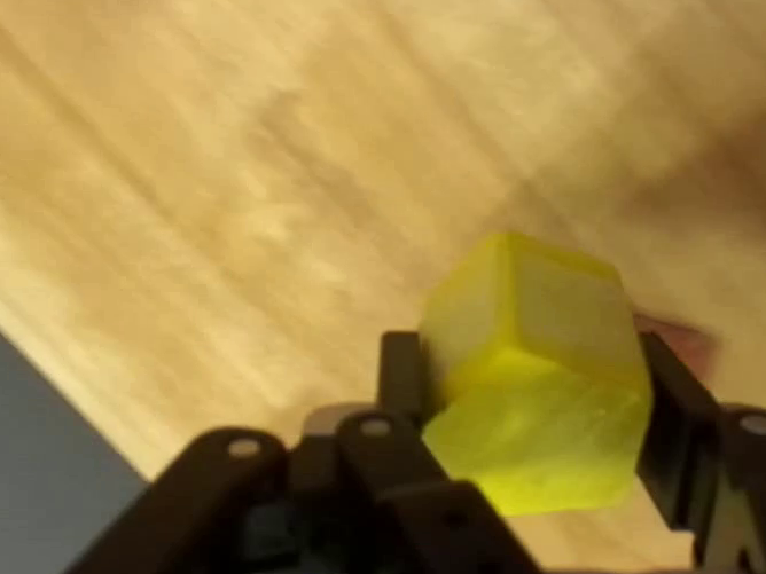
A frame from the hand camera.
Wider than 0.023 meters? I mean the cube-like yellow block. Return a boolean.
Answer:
true
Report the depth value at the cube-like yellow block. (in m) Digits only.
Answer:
0.140
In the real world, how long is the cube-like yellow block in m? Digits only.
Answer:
0.056
